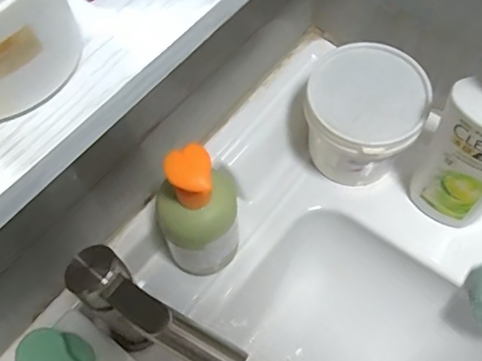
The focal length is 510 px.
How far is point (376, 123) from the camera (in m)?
0.511
